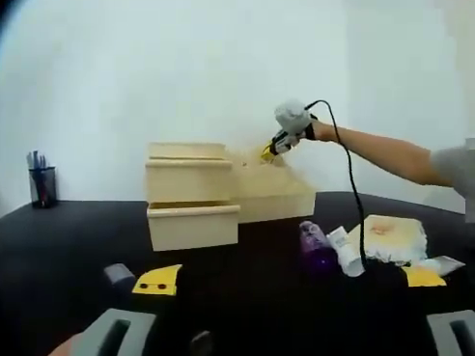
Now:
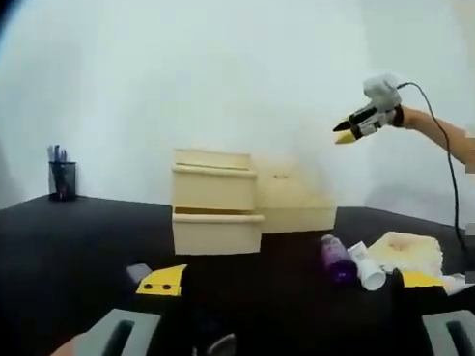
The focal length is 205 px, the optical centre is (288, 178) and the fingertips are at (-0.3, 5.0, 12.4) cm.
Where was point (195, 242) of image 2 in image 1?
[172, 237]
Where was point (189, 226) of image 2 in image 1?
[165, 220]
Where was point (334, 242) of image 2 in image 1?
[313, 229]
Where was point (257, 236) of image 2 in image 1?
[234, 227]
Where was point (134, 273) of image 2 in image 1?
[112, 273]
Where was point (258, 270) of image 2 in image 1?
[236, 261]
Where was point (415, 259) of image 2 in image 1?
[398, 242]
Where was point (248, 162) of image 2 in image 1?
[223, 152]
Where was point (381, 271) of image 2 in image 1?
[363, 257]
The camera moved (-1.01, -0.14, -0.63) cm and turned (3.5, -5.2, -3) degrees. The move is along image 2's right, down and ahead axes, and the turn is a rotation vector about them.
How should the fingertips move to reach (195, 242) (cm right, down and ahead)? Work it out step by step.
Same point in image 1: (172, 237)
Lens distortion: too large to triangulate
Estimated depth ≈ 24.2 cm
Right of the camera ≈ -12.3 cm
Down from the camera ≈ 8.5 cm
Offset = (right, down, depth) − fingertips = (-12.3, 8.5, 24.2) − (-0.3, 5.0, 12.4) = (-12.0, 3.5, 11.8) cm
Between the fingers? no
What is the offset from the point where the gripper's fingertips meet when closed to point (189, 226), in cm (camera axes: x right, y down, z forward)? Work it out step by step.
Same point in image 1: (165, 220)
Lens distortion: too large to triangulate
Estimated depth ≈ 23.5 cm
Right of the camera ≈ -12.6 cm
Down from the camera ≈ 6.1 cm
Offset = (right, down, depth) − fingertips = (-12.6, 6.1, 23.5) − (-0.3, 5.0, 12.4) = (-12.3, 1.1, 11.1) cm
Between the fingers? no
